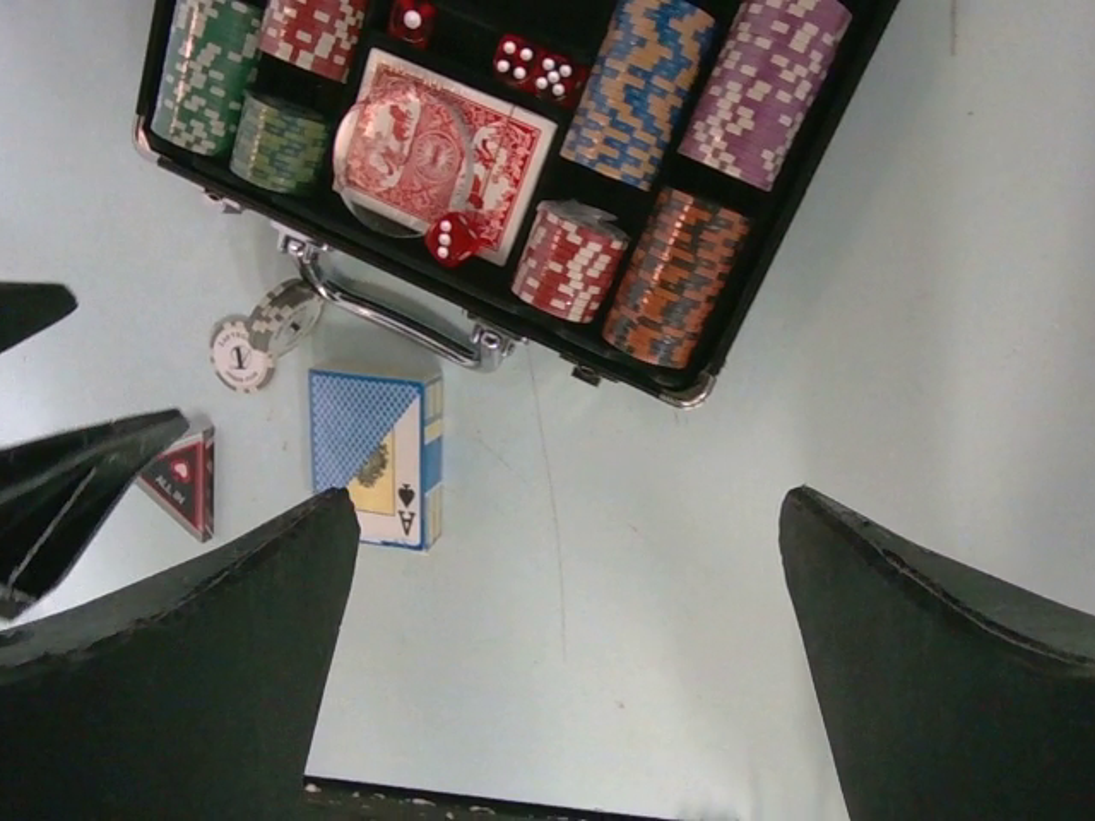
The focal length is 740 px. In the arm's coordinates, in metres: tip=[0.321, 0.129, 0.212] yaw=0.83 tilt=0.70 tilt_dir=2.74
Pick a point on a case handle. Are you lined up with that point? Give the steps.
Case handle: at (478, 354)
Spot straight below the gripper: (677, 365)
Gap right in the picture ≈ -0.101 m
Gap up in the picture ≈ -0.003 m
Picture right, in the arm's axes = (cos(yaw), sin(yaw)) = (cos(0.83), sin(0.83)) = (0.675, 0.738)
Picture up, in the arm's axes = (-sin(yaw), cos(yaw)) = (-0.738, 0.675)
Move = gap right × picture right + gap up × picture up = -0.101 × (0.675, 0.738) + (-0.003) × (-0.738, 0.675) = (-0.066, -0.077) m
New position = tip + move = (0.321, 0.129) + (-0.066, -0.077) = (0.255, 0.052) m
Distance to move = √((-0.066)² + (-0.077)²) = 0.101 m
Lined up (within 0.02 m)? 0.101 ≥ 0.02, so no
